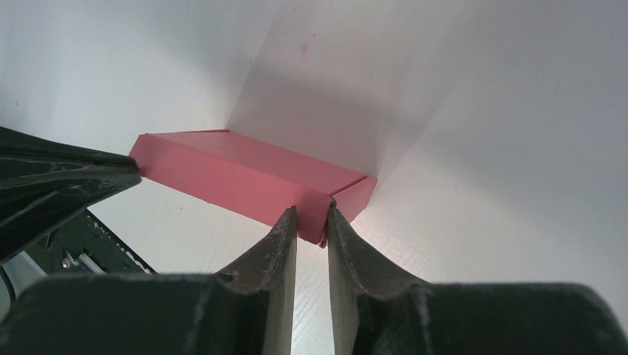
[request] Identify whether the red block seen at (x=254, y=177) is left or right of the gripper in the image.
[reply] left
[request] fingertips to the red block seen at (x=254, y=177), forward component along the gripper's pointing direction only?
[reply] 0.020 meters
